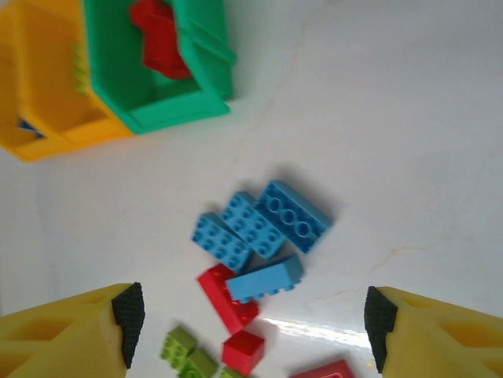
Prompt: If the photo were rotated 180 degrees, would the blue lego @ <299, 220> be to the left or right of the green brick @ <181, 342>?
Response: Left

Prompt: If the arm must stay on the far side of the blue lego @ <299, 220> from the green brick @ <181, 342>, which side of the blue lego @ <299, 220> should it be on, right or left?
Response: Right

